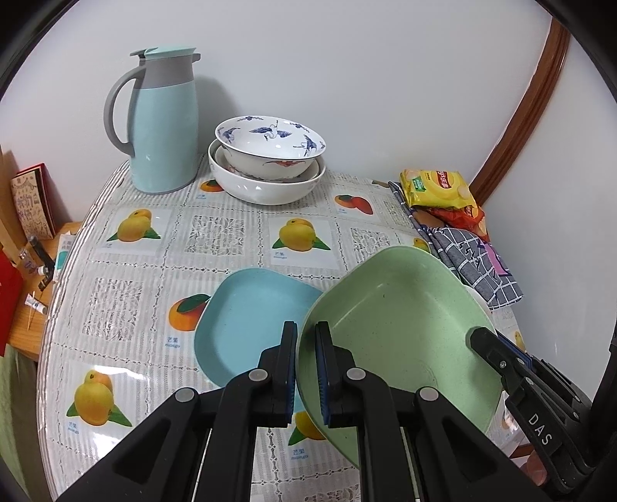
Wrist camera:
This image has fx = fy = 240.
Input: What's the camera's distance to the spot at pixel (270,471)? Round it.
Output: 6 in
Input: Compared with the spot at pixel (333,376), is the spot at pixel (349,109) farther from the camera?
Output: yes
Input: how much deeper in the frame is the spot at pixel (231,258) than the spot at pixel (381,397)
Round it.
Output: 9 in
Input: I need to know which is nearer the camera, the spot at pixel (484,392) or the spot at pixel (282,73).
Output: the spot at pixel (484,392)
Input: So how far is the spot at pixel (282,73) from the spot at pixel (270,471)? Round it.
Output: 23 in
